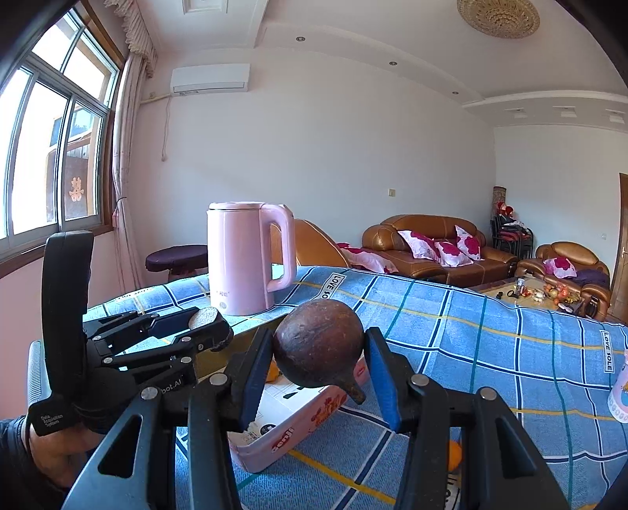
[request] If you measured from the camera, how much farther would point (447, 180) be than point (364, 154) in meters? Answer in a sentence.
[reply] Point (447, 180) is farther by 0.47 m.
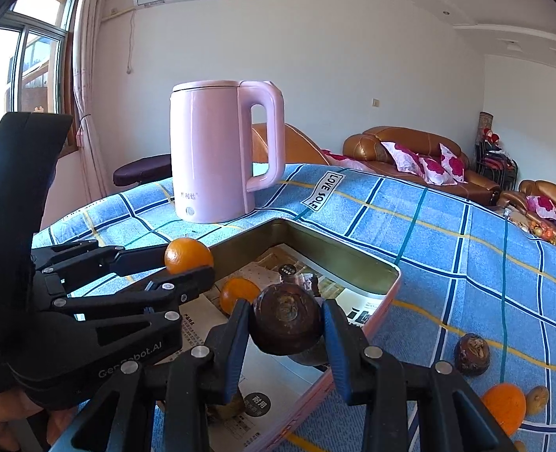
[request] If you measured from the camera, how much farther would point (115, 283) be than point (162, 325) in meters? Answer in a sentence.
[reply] Point (115, 283) is farther by 0.13 m.
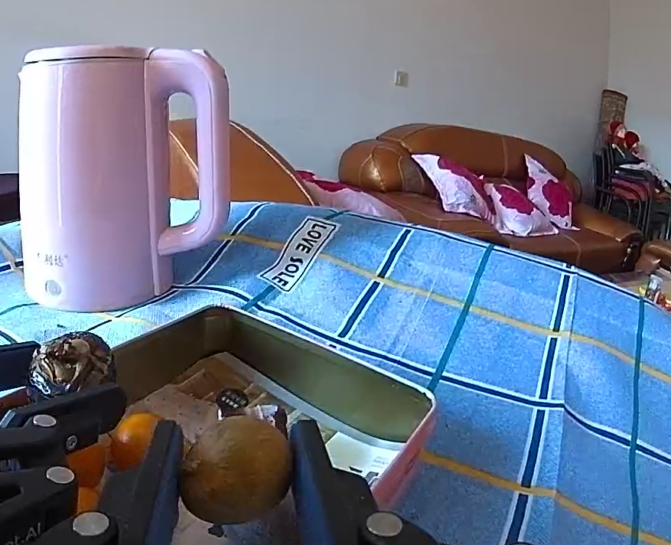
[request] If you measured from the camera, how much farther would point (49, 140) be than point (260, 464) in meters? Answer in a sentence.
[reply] Point (49, 140) is farther by 0.20 m.
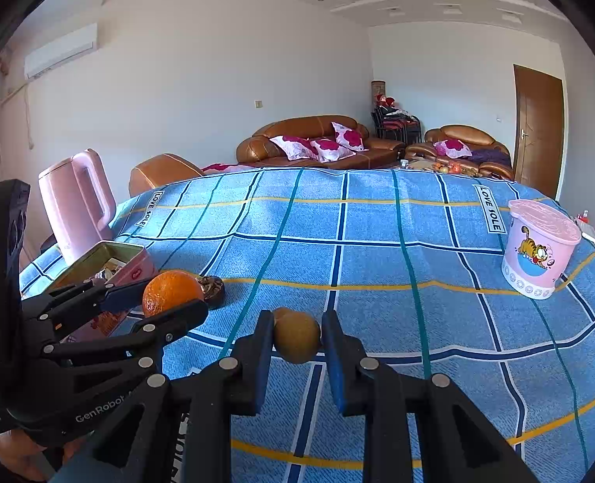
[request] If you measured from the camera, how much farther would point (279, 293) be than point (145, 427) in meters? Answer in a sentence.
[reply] Point (279, 293) is farther by 0.19 m.
